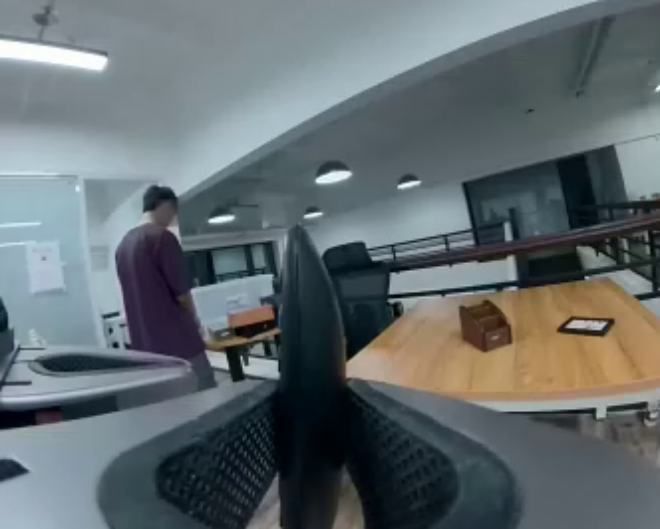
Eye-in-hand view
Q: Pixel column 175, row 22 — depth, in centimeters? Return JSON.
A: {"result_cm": 222.2}
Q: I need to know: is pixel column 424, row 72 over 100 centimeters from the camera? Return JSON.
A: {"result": true}
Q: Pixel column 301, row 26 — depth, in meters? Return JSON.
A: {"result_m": 2.121}
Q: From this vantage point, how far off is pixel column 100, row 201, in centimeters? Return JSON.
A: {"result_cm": 300.7}
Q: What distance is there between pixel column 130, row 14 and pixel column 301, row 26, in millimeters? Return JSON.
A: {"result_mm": 1733}
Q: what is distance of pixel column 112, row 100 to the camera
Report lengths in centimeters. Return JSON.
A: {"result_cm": 273.9}
